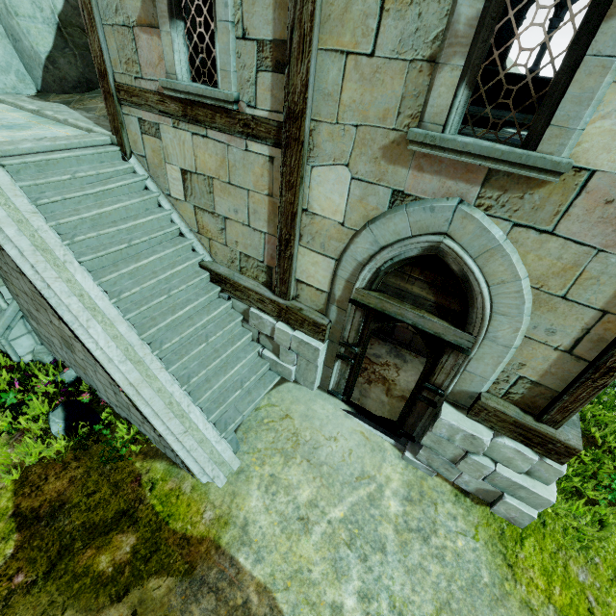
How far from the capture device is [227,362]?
232 inches

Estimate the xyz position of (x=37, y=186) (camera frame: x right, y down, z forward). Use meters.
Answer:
(-4.32, -1.94, 4.91)

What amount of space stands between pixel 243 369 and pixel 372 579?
12.4 feet

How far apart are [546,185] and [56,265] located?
6.20 m

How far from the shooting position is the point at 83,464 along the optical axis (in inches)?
192

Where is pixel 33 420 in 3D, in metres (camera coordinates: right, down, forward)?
(-4.70, 1.92, 5.27)

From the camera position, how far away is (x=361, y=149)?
369cm

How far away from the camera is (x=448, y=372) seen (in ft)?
14.7

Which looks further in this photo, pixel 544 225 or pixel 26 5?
pixel 26 5

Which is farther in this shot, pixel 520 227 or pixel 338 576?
pixel 338 576

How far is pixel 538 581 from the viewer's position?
4.31 metres

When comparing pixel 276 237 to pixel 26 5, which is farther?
pixel 26 5

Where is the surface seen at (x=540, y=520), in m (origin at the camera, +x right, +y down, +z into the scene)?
(3.66, 3.34, 4.84)

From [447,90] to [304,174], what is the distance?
6.21 feet

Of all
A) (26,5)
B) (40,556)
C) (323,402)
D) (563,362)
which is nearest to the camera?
(563,362)

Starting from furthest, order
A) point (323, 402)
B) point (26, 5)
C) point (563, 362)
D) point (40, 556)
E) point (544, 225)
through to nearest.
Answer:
point (26, 5) → point (323, 402) → point (40, 556) → point (563, 362) → point (544, 225)

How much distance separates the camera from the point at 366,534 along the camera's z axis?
179 inches

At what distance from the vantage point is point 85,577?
3.88 meters

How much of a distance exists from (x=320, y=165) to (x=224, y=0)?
2.15m

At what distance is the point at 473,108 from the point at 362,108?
307 inches

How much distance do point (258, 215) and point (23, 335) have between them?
17.1 feet

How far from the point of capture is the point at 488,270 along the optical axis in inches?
139

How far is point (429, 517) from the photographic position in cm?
482
